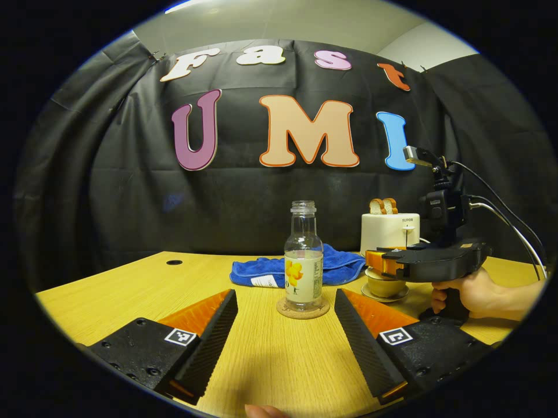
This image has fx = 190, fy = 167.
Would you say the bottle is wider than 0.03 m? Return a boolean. true
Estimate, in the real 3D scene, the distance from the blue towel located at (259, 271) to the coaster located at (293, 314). 0.180 m
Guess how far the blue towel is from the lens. 0.418 m
